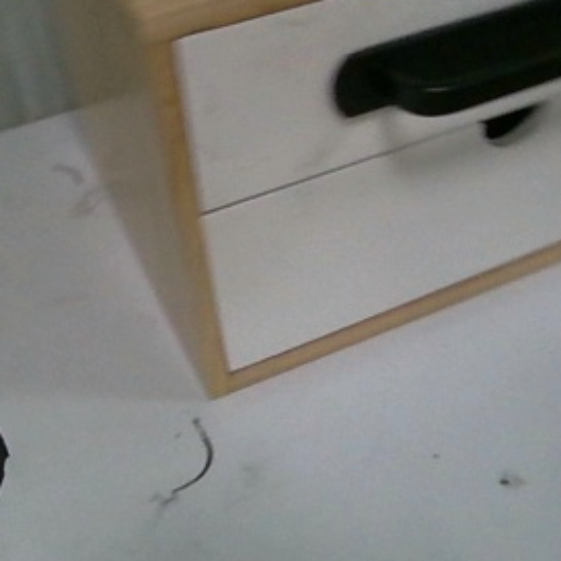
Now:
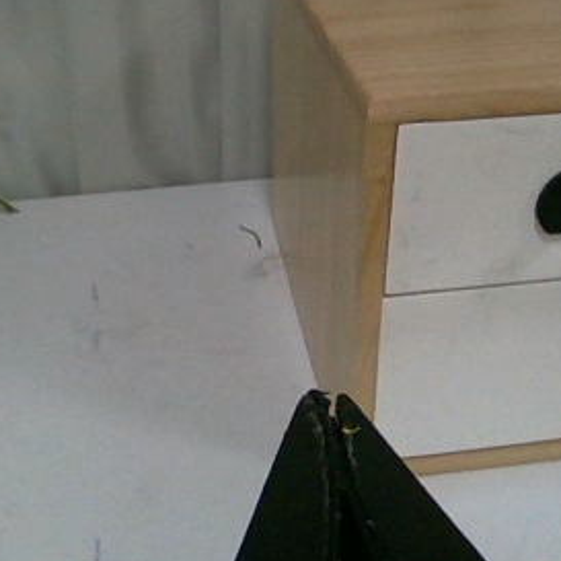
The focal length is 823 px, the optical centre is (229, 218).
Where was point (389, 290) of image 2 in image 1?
[206, 207]
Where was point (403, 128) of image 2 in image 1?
[181, 42]
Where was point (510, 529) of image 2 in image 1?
[369, 402]
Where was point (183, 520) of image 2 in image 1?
[57, 480]
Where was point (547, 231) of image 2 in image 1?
[347, 115]
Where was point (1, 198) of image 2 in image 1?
out of view
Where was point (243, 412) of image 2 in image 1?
[95, 355]
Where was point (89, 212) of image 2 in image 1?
out of view
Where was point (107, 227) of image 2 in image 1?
out of view
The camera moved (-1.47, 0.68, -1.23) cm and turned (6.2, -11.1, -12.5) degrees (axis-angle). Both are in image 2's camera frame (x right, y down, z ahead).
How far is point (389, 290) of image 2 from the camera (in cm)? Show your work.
In image 1: (206, 207)
Lens distortion: small
Without the rotation = (206, 207) rotated by (-6.2, 11.1, 12.5) degrees = (359, 309)
Parallax in x = 359 - 389 = -30 px
Pixels from centre = 359 - 229 = 130 px
Depth = (focal length · move right - pixels from centre · move ahead) / parallax = (823 · (-1.47) - 130 · (-1.23)) / (-30) = (-1209.81 - (-159.9)) / (-30) = -1049.91 / (-30) = 35.0 cm
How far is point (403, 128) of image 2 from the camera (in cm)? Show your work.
In image 1: (181, 42)
Lens distortion: small
Without the rotation = (181, 42) rotated by (-6.2, 11.1, 12.5) degrees = (369, 143)
Parallax in x = 369 - 403 = -34 px
Pixels from centre = 369 - 229 = 140 px
Depth = (focal length · move right - pixels from centre · move ahead) / parallax = (823 · (-1.47) - 140 · (-1.23)) / (-34) = (-1209.81 - (-172.2)) / (-34) = -1037.61 / (-34) = 30.5 cm
